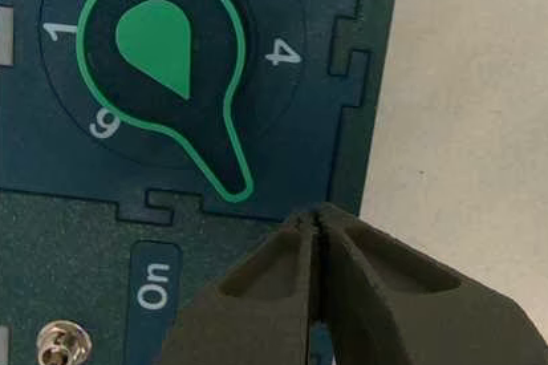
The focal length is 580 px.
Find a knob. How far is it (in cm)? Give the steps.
Position in the image: (165, 65)
Opposite edges: (86, 85), (241, 79)
Span in the image = sqrt((241 - 86)^2 + (85 - 79)^2) = 155 px
Actual span ≈ 3.8 cm
Depth = focal length * actual span / span in the image = 580 * 3.8 / 155 = 14.2 cm
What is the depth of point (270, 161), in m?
0.170
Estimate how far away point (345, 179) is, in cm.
17.2
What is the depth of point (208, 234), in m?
0.175
